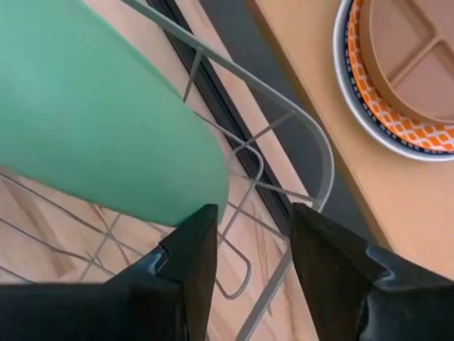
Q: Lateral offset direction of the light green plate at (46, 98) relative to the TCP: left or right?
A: Left
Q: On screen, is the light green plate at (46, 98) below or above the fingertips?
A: Above
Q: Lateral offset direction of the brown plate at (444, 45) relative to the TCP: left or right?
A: Right
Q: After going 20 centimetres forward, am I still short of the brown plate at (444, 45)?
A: Yes
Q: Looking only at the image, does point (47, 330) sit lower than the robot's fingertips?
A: Yes
